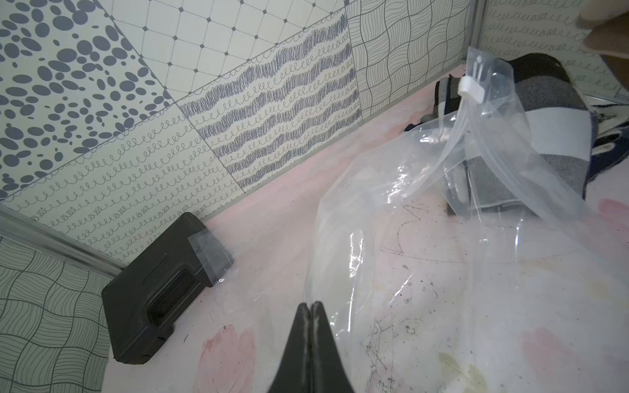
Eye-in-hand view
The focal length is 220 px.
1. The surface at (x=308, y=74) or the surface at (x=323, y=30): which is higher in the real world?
The surface at (x=323, y=30)
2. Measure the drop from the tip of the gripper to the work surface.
288 mm
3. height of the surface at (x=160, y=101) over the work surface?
274 mm
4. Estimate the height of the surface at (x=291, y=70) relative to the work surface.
206 mm
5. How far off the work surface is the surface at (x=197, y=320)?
0 mm
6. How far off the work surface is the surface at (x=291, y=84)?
179 mm
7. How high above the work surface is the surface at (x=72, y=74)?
368 mm
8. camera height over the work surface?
387 mm
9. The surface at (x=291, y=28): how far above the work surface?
275 mm
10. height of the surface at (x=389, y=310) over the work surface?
0 mm
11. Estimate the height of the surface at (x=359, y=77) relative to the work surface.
108 mm
